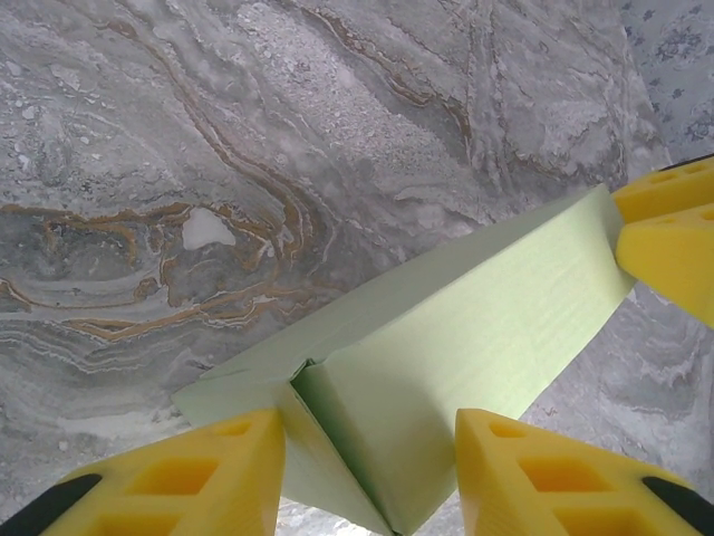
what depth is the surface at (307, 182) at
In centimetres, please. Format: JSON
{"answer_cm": 21.7}
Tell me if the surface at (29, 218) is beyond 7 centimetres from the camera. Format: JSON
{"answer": true}
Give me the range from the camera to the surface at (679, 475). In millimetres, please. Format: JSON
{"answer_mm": 361}
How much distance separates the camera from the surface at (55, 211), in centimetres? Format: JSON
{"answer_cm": 15.2}
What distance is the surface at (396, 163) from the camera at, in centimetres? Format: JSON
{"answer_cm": 25.6}
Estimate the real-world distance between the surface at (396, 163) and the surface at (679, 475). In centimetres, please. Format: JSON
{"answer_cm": 35.4}
